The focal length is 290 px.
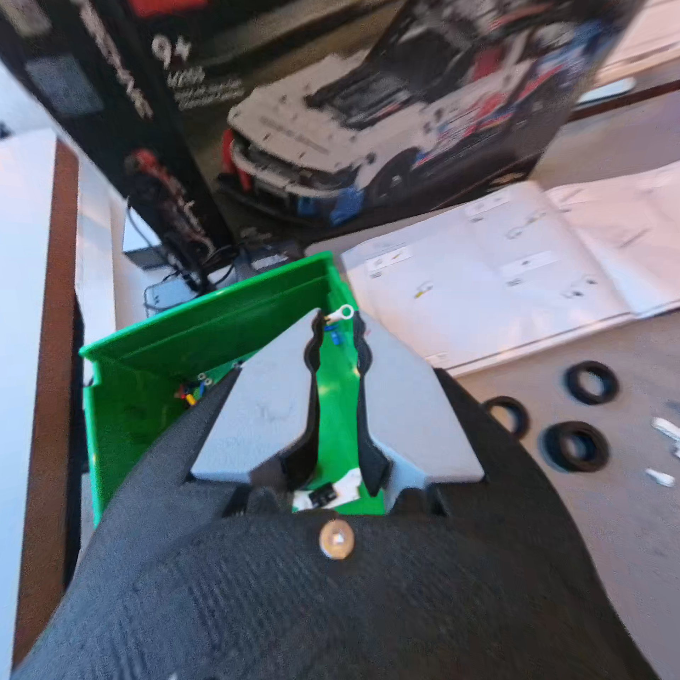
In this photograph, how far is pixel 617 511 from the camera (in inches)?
9.80

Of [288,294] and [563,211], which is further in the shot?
[563,211]

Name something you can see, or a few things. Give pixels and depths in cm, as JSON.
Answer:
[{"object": "green bin", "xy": [206, 342], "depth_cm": 27.2}, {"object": "set box", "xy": [368, 110], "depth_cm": 24.6}]

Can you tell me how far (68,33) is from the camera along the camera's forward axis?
15.6 centimetres

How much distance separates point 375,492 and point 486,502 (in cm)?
3.5

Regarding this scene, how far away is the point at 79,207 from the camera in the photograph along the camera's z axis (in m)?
0.419

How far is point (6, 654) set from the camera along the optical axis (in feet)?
0.585

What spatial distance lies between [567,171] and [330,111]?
14.09 inches

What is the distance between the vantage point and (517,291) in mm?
300

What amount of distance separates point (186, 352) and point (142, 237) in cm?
17.7

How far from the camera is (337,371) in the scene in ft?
0.999

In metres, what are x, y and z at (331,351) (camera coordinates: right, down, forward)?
(-0.010, 0.013, 0.313)

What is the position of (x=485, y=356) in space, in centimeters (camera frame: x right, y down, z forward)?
(14.7, 1.6, 28.9)

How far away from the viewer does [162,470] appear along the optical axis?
0.064m

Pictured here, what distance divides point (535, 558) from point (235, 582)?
0.169ft

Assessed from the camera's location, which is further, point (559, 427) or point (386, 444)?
point (559, 427)

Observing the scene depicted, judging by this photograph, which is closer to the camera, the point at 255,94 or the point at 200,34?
the point at 200,34

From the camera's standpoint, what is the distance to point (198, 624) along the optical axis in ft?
0.134
